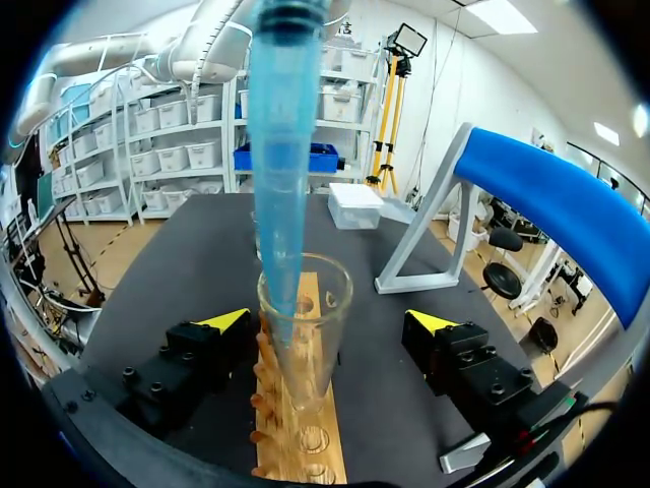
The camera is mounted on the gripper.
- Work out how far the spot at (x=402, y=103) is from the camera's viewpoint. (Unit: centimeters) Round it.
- around 188 cm
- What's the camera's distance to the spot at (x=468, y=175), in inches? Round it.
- around 8 in
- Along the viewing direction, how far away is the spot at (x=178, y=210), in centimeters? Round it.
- around 48 cm
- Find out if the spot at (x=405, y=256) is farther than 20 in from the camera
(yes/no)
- no
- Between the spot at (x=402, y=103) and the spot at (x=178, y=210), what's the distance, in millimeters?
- around 2297 mm
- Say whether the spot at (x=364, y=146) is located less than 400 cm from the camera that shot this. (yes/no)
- yes
